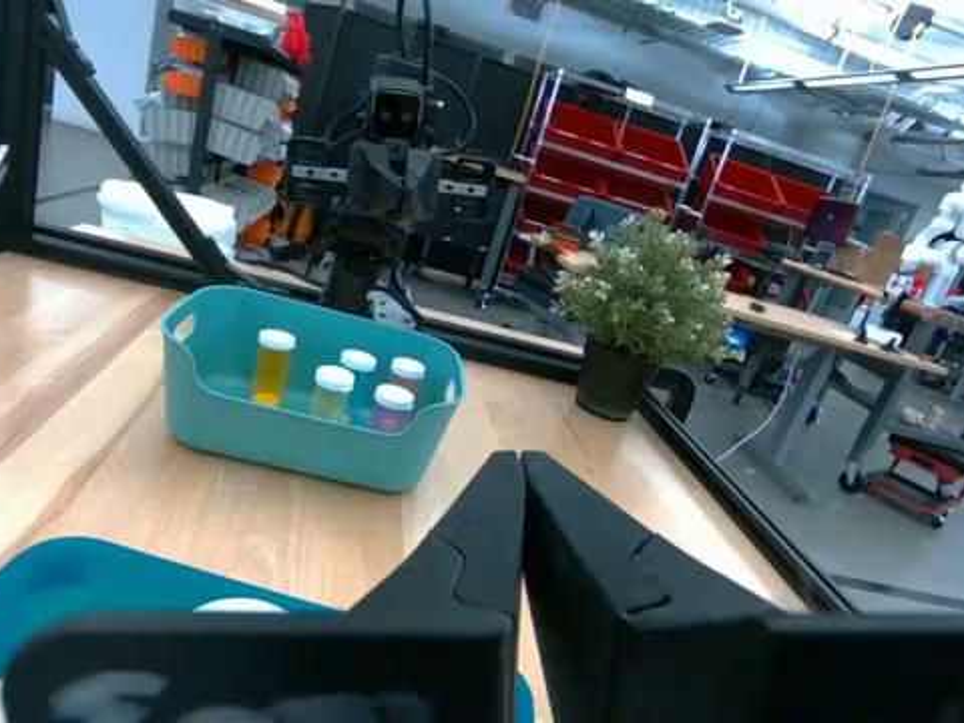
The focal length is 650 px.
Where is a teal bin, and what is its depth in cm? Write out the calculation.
Pixel: (223, 424)
Endpoints: (165, 354), (446, 424)
Size in pixels = sqrt((446 - 165)^2 + (424 - 354)^2) = 290 px
True size ≈ 17.9 cm
Depth = focal length * true size / size in pixels = 650 * 17.9 / 290 = 40.1 cm
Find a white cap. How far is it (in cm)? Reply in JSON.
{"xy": [278, 340], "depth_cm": 47.8}
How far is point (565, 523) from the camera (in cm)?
7.8
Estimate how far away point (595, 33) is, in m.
4.575
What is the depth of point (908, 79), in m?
4.355
